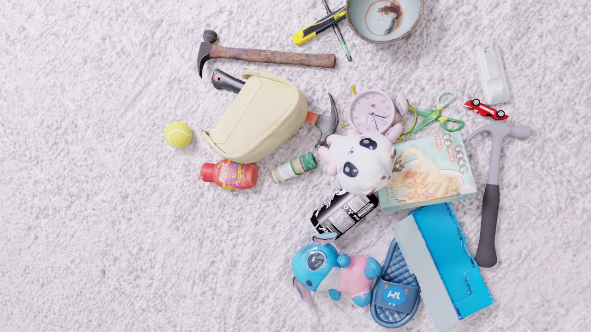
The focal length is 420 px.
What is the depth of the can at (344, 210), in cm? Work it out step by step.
Edges: (324, 233), (372, 194)
Actual size: about 13.9 cm
Size in the image = sqrt((372 - 324)^2 + (233 - 194)^2) = 62 px
Distance from the camera = focal length * actual size / size in the image = 420 * 13.9 / 62 = 94.2 cm
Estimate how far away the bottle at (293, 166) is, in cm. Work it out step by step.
Edges: (272, 178), (315, 158)
Actual size: about 11.1 cm
Size in the image = sqrt((315 - 272)^2 + (178 - 158)^2) = 47 px
Distance from the camera = focal length * actual size / size in the image = 420 * 11.1 / 47 = 99.2 cm
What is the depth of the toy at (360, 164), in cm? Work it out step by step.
Edges: (318, 153), (396, 153)
Actual size: about 16.2 cm
Size in the image = 396 - 318 = 78 px
Distance from the camera = focal length * actual size / size in the image = 420 * 16.2 / 78 = 87.2 cm
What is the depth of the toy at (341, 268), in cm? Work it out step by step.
Edges: (291, 268), (381, 268)
Actual size: about 19.6 cm
Size in the image = 381 - 291 = 90 px
Distance from the camera = focal length * actual size / size in the image = 420 * 19.6 / 90 = 91.5 cm
